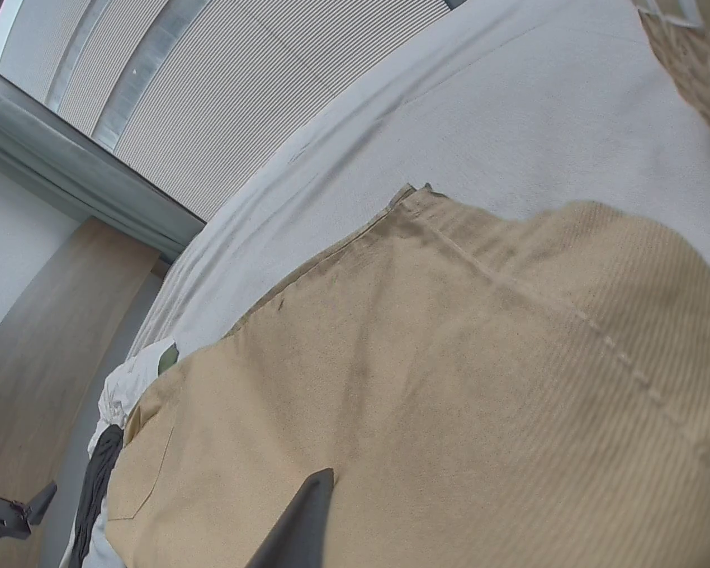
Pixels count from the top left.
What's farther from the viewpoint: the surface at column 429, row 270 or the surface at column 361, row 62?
The surface at column 361, row 62 is further.
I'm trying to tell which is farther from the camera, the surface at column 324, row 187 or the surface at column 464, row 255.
The surface at column 324, row 187 is further.
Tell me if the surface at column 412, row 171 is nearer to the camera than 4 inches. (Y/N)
N
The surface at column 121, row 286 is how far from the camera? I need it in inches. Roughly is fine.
The camera is 39 inches from the surface at column 121, row 286.
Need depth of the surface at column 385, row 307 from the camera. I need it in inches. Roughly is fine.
Its depth is about 6 inches.
